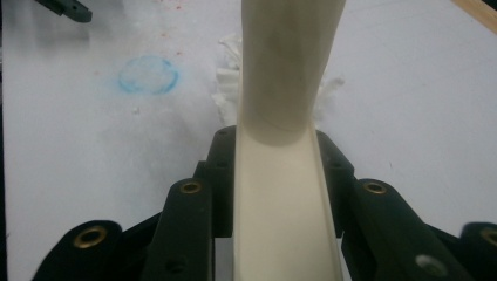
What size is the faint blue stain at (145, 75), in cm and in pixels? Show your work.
Actual span ≈ 4.9 cm
Endpoints: (118, 75), (178, 75)
Span in the image = 178 − 118 = 60 px
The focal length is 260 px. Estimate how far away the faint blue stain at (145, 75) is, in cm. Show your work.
Depth = focal length × actual span ÷ span in the image = 260 × 4.9 ÷ 60 = 21.2 cm
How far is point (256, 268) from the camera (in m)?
0.07
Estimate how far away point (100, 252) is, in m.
0.05
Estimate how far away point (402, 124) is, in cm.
21.7
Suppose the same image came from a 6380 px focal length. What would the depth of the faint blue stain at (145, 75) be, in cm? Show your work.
Depth = focal length × actual span ÷ span in the image = 6380 × 4.9 ÷ 60 = 521.0 cm
